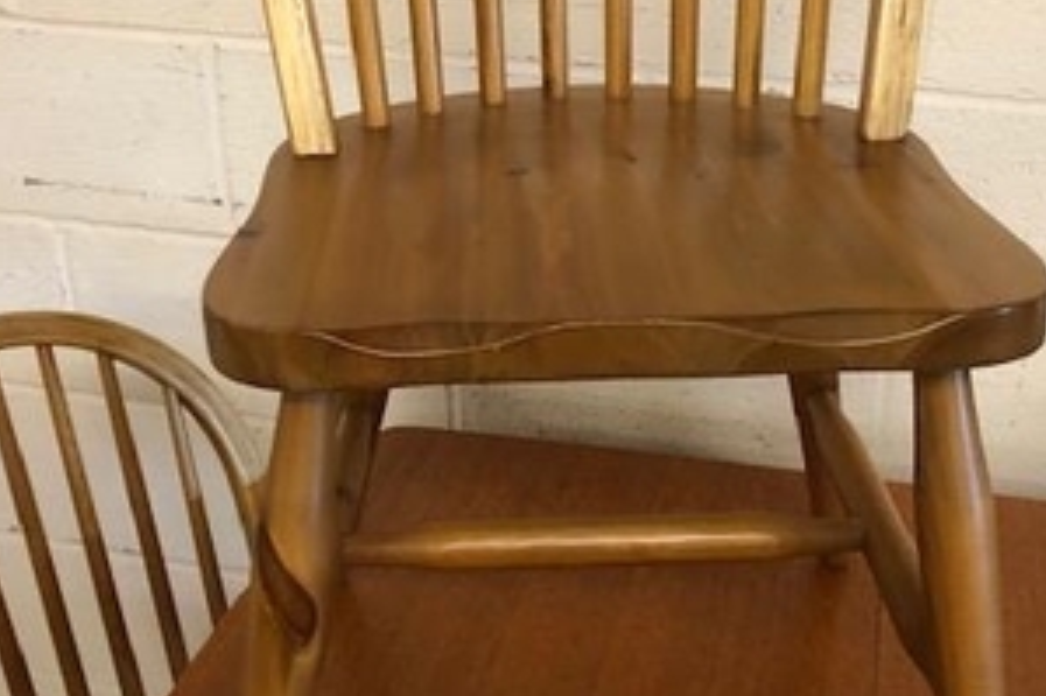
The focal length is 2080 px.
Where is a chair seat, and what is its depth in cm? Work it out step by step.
Position in the image: (613, 250)
Opposite edges: (222, 257), (1026, 250)
Span in the image = sqrt((1026 - 222)^2 + (257 - 250)^2) = 804 px
Real span ≈ 42.4 cm
Distance from the camera = focal length * real span / span in the image = 2080 * 42.4 / 804 = 109.7 cm
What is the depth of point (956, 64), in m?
1.49
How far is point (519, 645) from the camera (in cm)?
140.5
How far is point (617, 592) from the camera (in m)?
1.46
